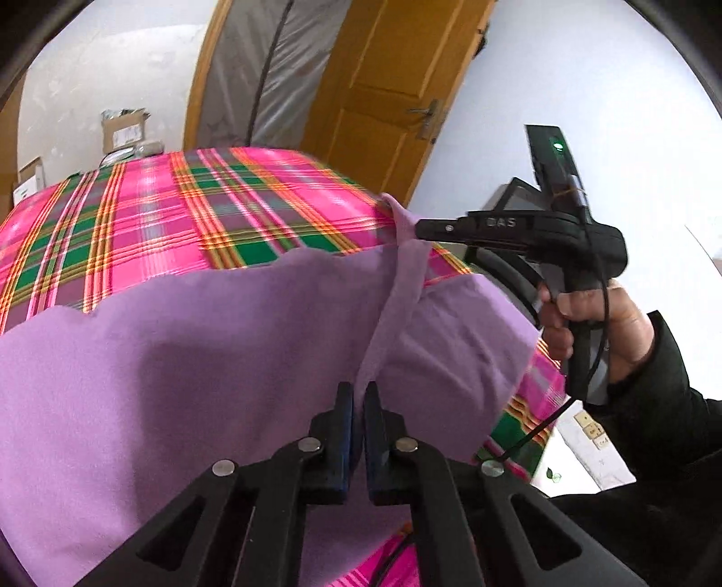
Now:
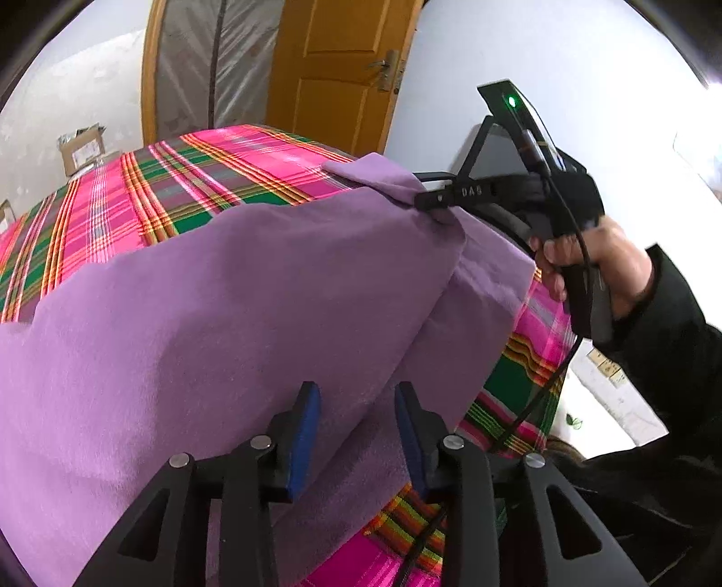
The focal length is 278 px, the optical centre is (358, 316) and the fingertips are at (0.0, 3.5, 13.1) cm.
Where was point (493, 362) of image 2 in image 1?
[498, 416]
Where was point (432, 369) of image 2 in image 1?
[454, 417]
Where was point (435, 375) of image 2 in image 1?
[455, 422]
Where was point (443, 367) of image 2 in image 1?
[462, 416]
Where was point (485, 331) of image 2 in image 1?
[494, 391]
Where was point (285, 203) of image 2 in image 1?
[336, 250]
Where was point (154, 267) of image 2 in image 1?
[227, 293]
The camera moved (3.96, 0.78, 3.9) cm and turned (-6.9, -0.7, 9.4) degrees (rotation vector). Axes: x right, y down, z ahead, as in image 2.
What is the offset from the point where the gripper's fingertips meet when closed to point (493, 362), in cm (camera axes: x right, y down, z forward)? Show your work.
Match in image 1: (498, 416)
Lens distortion: too large to triangulate
Depth: about 16.1 cm
Right of the camera: about 8.6 cm
Down from the camera: about 3.0 cm
Offset = (right, down, depth) - fingertips = (8.6, 3.0, 16.1) - (0.0, 3.5, 13.1) = (8.6, -0.5, 3.0) cm
Between the fingers? no
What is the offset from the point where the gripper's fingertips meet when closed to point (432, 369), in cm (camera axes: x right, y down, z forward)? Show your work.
Match in image 1: (454, 417)
Lens distortion: too large to triangulate
Depth: about 15.2 cm
Right of the camera: about 4.2 cm
Down from the camera: about 3.0 cm
Offset = (right, down, depth) - fingertips = (4.2, 3.0, 15.2) - (0.0, 3.5, 13.1) = (4.2, -0.5, 2.1) cm
Between the fingers? no
